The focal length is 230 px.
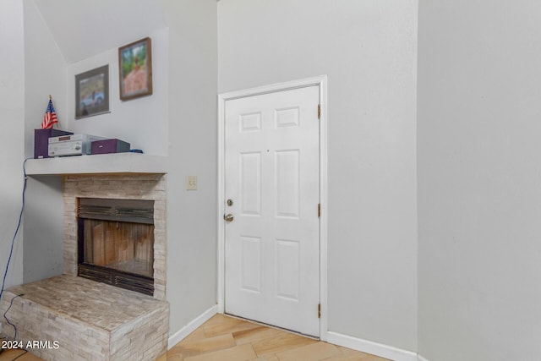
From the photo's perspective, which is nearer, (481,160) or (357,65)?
(481,160)

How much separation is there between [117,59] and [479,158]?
269 centimetres

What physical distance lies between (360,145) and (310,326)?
1506 millimetres

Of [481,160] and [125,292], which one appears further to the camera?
[125,292]

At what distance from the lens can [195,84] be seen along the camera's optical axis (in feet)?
6.69

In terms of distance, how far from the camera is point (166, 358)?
1666 mm

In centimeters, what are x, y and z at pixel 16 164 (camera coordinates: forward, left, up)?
(201, 220, 14)

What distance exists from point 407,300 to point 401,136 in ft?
3.77

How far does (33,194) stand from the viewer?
82.7 inches

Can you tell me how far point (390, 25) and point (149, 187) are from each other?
7.10ft

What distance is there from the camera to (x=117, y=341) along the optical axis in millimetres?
1412

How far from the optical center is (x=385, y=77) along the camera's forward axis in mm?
1678

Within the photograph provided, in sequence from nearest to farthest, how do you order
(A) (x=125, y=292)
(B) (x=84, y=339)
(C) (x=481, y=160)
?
(C) (x=481, y=160)
(B) (x=84, y=339)
(A) (x=125, y=292)

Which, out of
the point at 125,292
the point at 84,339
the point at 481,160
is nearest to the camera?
the point at 481,160

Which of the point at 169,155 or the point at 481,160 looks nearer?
the point at 481,160

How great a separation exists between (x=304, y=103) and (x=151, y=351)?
7.09 ft

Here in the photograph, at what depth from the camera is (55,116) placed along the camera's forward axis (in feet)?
6.88

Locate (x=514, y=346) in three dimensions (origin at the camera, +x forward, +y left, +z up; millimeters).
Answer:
(973, -1022, -694)

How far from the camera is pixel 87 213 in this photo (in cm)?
222

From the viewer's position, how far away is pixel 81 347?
148cm

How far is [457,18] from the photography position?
4.22 ft

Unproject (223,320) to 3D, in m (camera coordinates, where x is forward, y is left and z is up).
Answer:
(2.13, 0.43, -1.28)

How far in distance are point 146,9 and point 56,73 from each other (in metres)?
1.28
